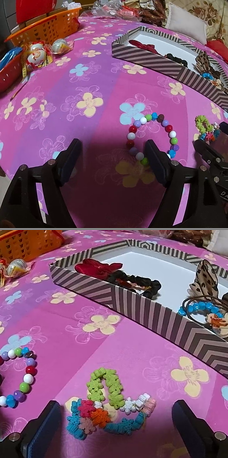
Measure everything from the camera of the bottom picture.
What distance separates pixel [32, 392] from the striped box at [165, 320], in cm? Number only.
13.9
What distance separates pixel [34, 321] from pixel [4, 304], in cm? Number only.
10.8
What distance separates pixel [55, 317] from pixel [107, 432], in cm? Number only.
15.1
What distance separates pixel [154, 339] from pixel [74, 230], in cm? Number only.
71.1
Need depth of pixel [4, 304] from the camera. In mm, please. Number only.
237
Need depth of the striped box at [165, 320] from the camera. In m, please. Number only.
0.148
